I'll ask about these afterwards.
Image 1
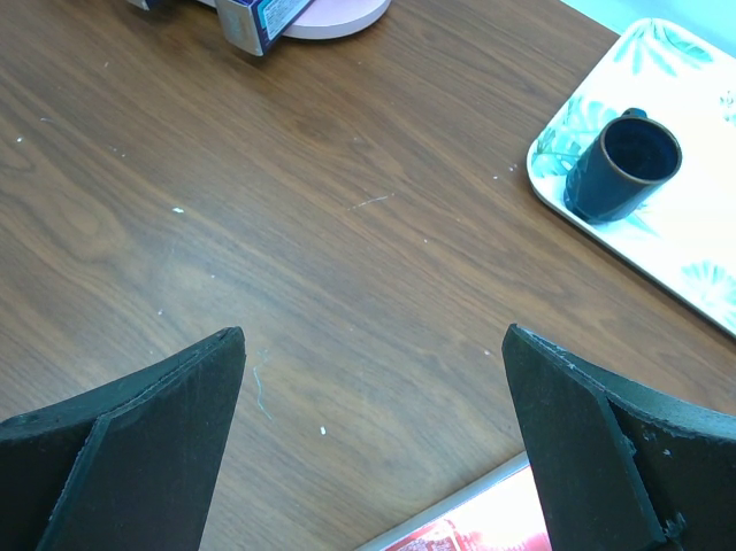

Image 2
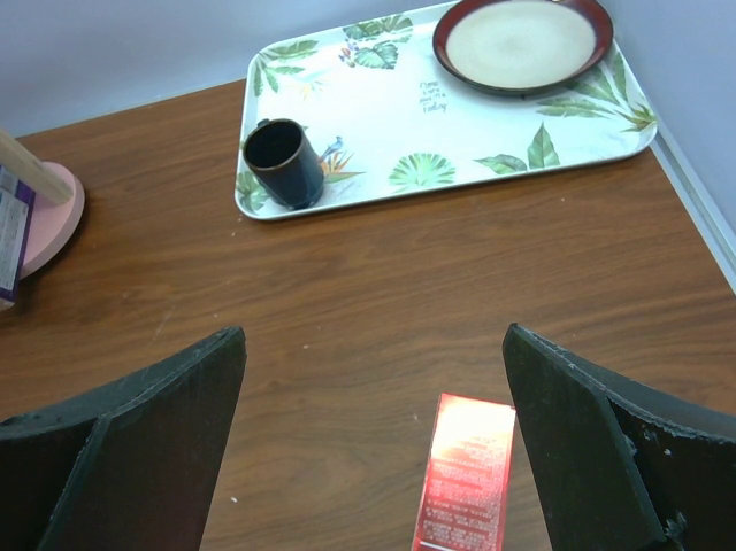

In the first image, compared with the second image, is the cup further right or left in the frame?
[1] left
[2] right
[2]
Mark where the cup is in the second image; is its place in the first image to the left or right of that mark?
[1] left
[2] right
[2]
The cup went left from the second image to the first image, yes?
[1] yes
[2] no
[2]
